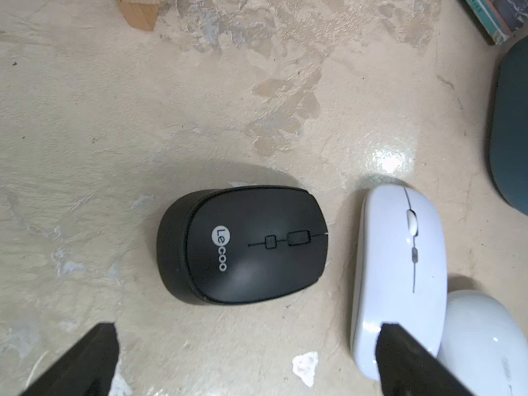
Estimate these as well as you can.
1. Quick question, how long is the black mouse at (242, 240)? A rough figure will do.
9 cm
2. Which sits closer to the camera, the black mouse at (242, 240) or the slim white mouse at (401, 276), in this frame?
the black mouse
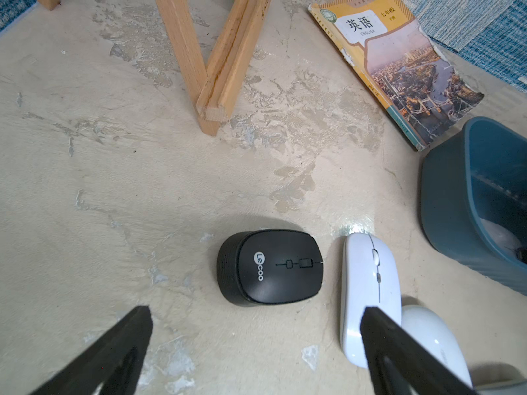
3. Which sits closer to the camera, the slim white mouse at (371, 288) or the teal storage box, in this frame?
the slim white mouse
